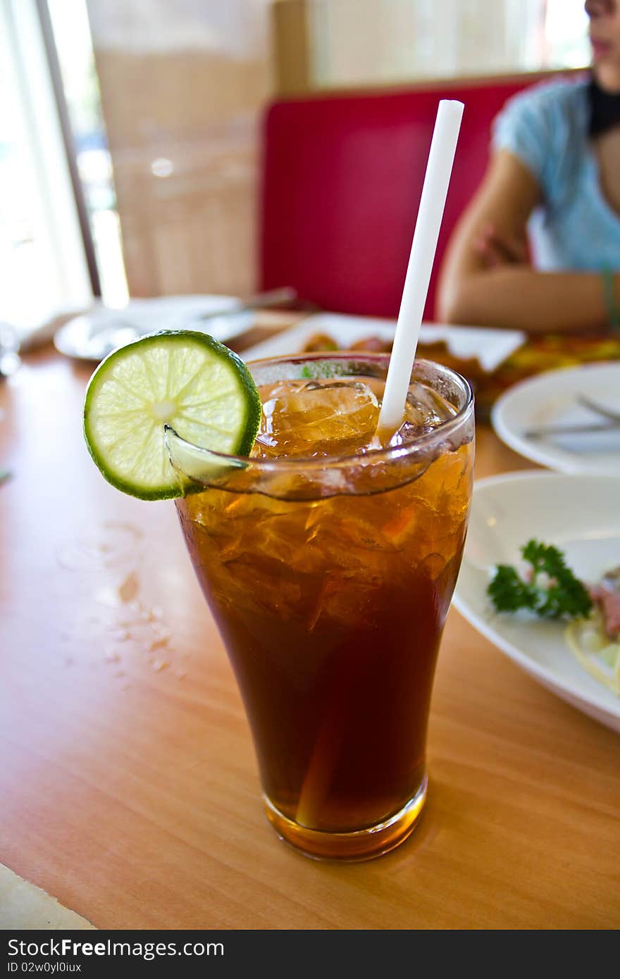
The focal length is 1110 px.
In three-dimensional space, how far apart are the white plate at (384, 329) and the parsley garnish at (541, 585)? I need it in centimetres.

39.6 cm

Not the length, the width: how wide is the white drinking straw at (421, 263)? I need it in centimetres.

0.6 cm

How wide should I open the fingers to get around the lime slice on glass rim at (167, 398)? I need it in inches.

1.9 in

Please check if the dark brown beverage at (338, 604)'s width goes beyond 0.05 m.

Yep

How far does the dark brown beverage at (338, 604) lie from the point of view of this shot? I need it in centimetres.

32.7 cm

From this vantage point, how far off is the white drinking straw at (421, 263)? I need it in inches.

12.3 in

